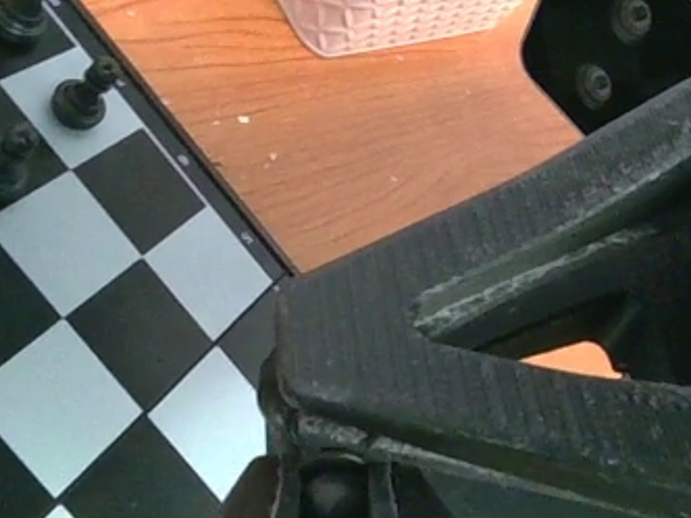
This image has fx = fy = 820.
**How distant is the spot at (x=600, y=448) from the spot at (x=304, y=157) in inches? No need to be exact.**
10 inches

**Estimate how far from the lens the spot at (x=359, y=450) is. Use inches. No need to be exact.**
4 inches

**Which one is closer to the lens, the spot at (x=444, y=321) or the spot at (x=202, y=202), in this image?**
the spot at (x=444, y=321)

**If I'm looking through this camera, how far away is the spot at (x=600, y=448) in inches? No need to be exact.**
3 inches

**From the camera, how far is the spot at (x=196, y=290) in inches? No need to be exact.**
9 inches

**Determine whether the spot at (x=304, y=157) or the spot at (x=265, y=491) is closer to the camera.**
the spot at (x=265, y=491)

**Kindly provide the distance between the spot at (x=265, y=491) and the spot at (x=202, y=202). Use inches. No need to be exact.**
7 inches

